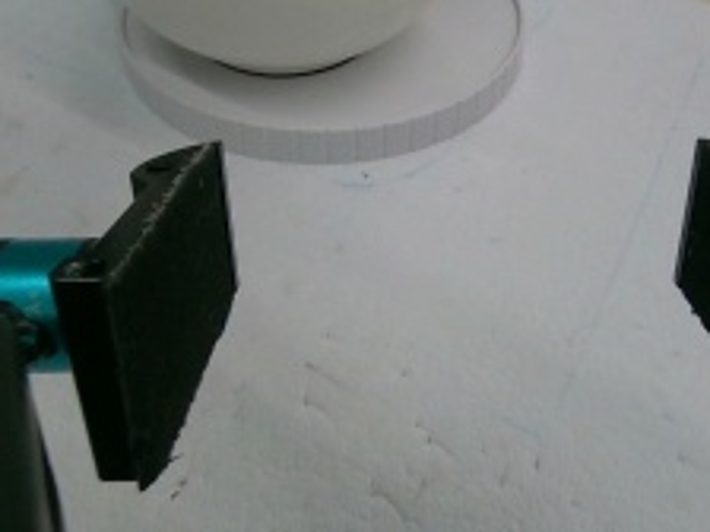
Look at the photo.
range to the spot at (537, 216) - 22.8cm
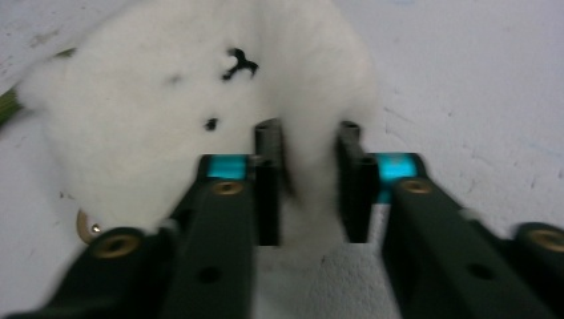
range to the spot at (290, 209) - 9.7cm
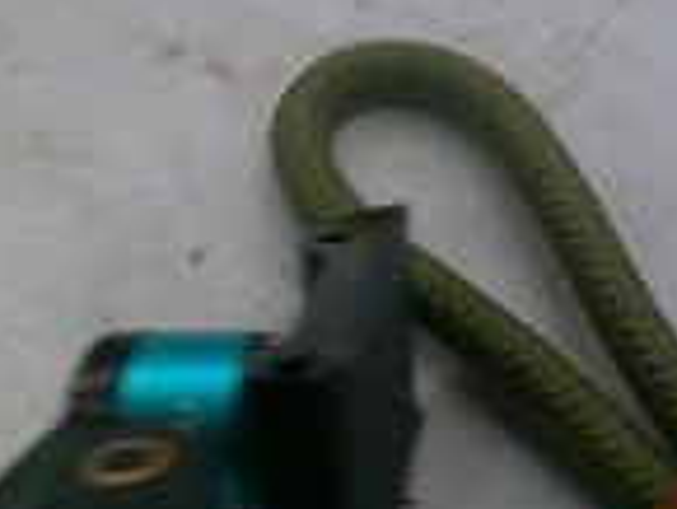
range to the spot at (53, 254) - 12.6cm
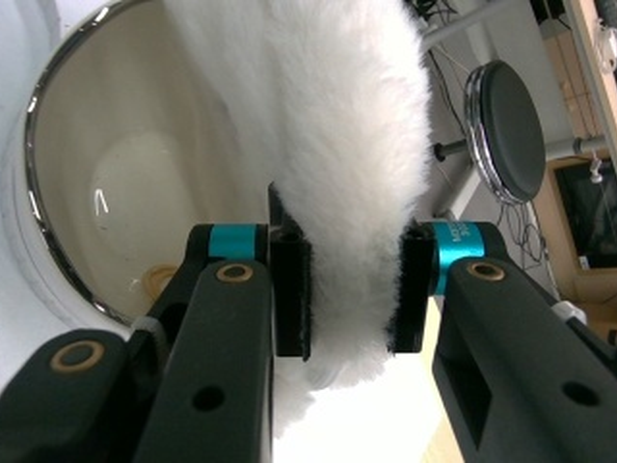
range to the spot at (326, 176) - 9.2cm
